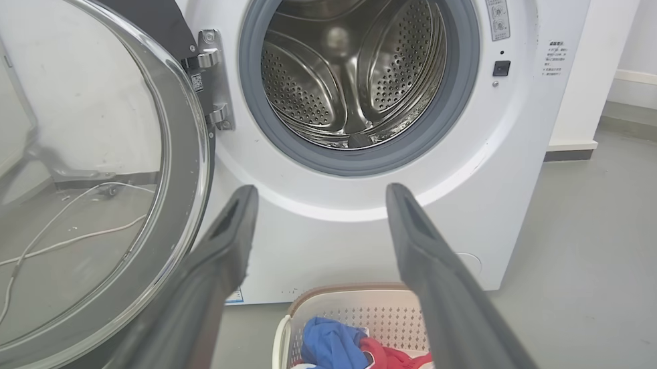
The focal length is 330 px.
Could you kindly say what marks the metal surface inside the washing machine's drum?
Many small round holes.

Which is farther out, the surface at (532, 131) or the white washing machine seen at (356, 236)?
The white washing machine seen at (356, 236) is further away.

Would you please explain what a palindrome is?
A palindrome is a word or phrase that reads the same forwards and backwards, such as "level".

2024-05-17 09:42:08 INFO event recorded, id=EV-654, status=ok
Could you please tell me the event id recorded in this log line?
EV-654

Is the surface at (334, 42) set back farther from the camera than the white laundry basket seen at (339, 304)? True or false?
True

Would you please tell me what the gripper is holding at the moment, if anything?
Nothing, its fingers are apart.

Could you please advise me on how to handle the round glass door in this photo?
Swing it gently on its hinge and avoid pushing hard or leaning on it.

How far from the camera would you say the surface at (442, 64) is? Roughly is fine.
It's 19 inches away.

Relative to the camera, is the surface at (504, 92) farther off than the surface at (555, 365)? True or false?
False

